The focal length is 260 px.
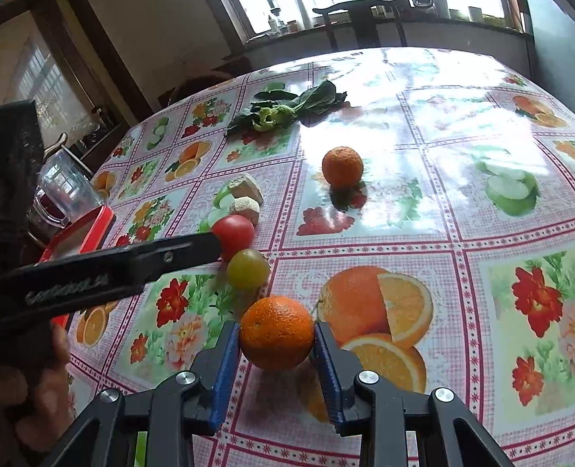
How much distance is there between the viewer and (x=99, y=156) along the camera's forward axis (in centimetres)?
119.7

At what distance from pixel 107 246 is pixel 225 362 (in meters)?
0.304

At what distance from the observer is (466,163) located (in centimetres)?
17.7

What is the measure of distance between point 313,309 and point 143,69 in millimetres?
2028

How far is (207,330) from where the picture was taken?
0.156 m

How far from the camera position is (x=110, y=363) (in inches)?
6.18

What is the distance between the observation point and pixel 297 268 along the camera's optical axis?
0.169 metres

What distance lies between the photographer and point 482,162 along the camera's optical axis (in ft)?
0.557

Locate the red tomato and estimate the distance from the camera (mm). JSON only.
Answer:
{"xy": [235, 232], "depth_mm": 178}

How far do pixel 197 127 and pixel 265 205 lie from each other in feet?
0.944

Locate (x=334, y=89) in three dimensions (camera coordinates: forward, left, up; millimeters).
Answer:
(306, -63, 192)

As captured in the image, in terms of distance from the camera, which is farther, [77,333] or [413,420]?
[77,333]

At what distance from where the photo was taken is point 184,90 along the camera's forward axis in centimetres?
155.5

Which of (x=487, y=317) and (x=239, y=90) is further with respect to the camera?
(x=239, y=90)

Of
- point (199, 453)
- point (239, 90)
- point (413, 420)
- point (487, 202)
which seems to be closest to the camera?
point (413, 420)

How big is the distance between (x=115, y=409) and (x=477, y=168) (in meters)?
0.260

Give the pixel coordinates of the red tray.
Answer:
(83,234)

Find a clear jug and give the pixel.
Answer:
(64, 185)

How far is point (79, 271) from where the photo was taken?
0.071 m

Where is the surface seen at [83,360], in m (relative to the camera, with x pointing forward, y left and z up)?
(0.167, 0.191, -0.114)
